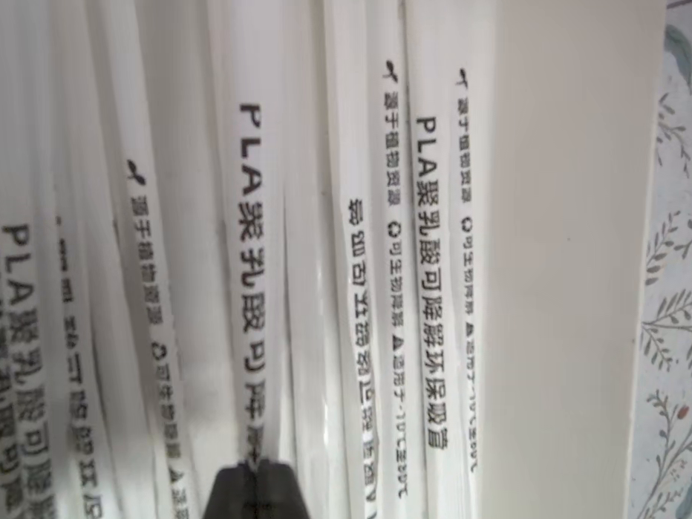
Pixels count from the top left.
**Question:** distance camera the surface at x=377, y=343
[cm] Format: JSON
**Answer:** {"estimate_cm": 13.2}

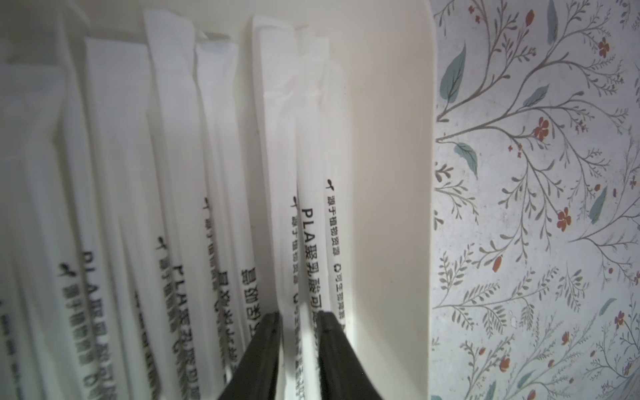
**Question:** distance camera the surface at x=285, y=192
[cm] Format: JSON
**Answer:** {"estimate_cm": 9.0}

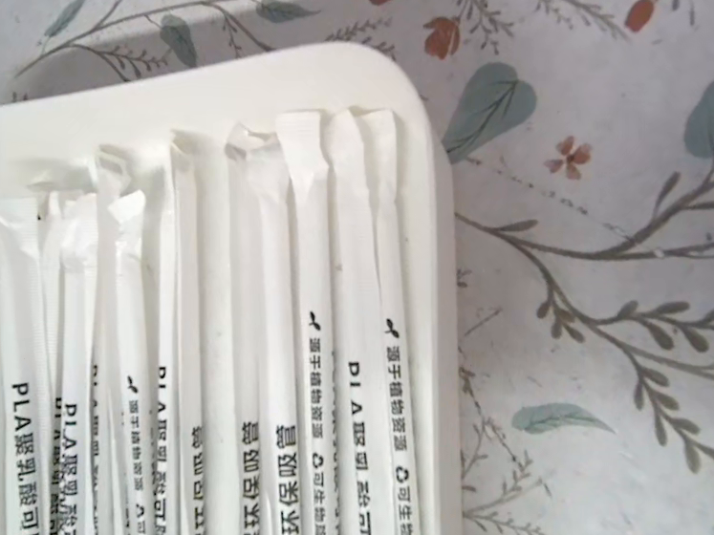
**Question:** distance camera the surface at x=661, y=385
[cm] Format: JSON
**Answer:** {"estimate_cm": 15.9}

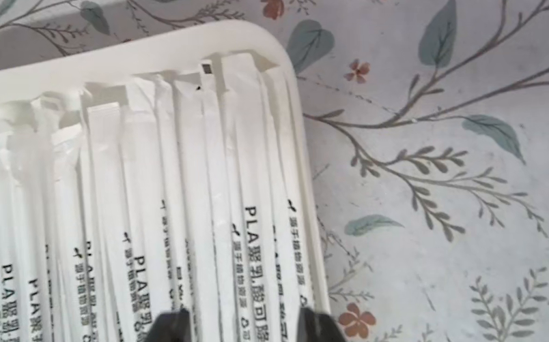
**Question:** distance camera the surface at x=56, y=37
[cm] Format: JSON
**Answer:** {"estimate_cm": 23.3}

